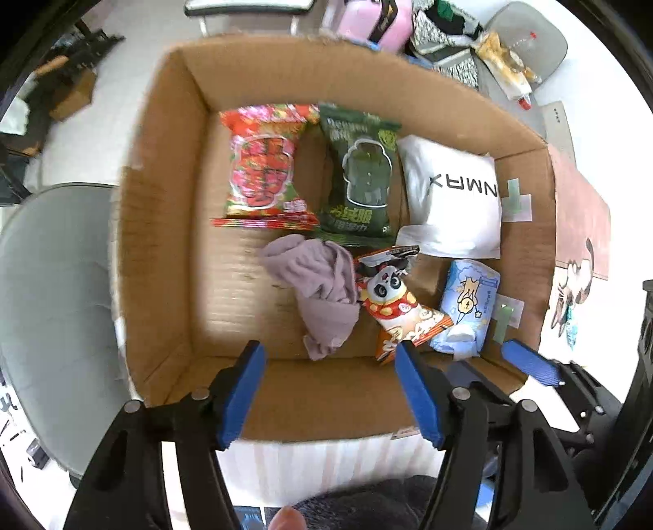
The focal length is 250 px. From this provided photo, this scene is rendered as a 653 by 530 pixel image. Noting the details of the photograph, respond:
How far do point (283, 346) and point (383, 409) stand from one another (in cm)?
11.2

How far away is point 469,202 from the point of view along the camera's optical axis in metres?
0.187

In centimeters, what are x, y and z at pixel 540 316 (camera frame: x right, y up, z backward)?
(20.7, -3.9, -17.7)

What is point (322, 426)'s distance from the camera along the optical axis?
144 mm

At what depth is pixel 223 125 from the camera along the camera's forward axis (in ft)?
0.618

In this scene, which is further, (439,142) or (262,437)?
(439,142)

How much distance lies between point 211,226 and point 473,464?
0.770ft

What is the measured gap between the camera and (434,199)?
18.9cm

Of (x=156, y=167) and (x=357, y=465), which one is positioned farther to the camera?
(x=357, y=465)

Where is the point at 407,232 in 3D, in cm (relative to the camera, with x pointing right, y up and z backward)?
(6.8, 3.9, -20.8)

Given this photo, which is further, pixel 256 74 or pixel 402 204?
pixel 402 204

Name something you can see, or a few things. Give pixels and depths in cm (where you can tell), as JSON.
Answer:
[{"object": "blue tissue pack", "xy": [469, 306], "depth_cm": 23.2}, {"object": "red snack bag", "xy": [265, 167], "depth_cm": 17.2}, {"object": "grey chair seat", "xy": [49, 309]}, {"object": "white pillow pack", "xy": [453, 200], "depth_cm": 18.6}, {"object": "green pack", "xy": [359, 179], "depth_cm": 18.5}, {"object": "orange panda snack bag", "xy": [400, 309], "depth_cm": 20.6}]

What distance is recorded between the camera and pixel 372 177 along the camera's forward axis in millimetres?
188

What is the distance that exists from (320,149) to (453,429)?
227mm

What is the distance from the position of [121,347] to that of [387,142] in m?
0.247

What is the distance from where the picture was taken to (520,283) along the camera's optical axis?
0.206 meters

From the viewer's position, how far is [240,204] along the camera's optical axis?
179 millimetres

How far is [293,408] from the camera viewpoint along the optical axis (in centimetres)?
16.1
